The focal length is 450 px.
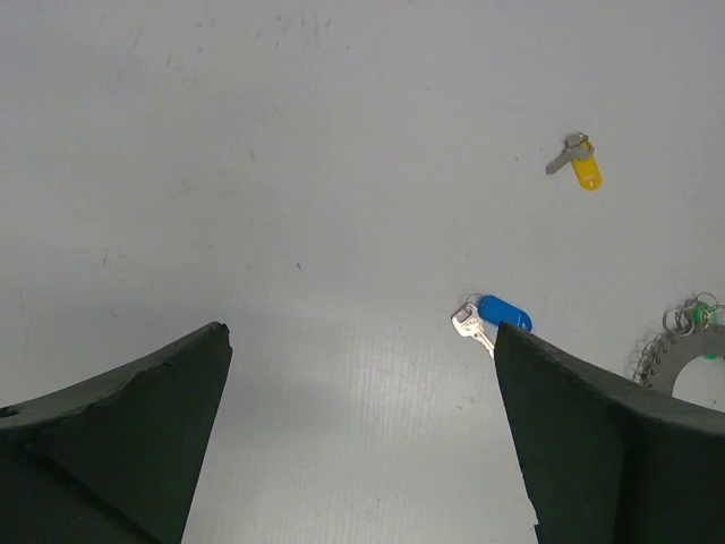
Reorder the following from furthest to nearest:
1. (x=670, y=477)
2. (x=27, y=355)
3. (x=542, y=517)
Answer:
(x=27, y=355), (x=542, y=517), (x=670, y=477)

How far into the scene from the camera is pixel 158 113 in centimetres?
32.5

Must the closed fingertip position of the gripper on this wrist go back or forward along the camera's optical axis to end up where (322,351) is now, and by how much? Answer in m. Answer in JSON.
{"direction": "forward", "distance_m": 0.173}

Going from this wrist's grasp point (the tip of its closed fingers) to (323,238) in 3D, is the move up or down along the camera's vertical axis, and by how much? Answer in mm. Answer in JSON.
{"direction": "up", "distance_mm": 47}

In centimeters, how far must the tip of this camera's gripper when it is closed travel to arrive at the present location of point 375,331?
18.5

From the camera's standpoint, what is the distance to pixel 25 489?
0.061m

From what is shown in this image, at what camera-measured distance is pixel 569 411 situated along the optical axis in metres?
0.095

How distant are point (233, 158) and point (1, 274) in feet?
0.561

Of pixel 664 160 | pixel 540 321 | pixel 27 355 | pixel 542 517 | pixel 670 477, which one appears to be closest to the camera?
pixel 670 477

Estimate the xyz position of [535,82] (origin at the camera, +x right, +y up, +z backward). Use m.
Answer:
(0.155, 0.175, -0.397)

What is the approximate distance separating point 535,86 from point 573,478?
1.271ft

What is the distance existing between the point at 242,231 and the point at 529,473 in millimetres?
260

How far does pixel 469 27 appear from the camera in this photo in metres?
0.392

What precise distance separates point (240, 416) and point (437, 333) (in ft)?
0.510

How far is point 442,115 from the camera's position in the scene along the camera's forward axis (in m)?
0.373

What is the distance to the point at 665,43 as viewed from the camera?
436 millimetres

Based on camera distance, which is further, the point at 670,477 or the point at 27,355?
the point at 27,355

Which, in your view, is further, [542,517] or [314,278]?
[314,278]

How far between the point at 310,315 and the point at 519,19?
330 mm

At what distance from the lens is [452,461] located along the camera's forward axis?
12.94 inches

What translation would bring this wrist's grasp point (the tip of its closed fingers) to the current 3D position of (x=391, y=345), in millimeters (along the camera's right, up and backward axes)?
(21, -33, -184)

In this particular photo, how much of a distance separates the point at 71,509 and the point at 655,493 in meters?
0.092

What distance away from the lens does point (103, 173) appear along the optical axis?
311 millimetres

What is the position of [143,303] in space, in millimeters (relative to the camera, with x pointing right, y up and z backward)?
(-151, -18, -303)

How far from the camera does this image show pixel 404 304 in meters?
0.340

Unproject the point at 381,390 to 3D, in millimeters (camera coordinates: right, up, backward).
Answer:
(13, -84, -326)

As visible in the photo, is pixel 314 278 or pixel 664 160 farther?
pixel 664 160
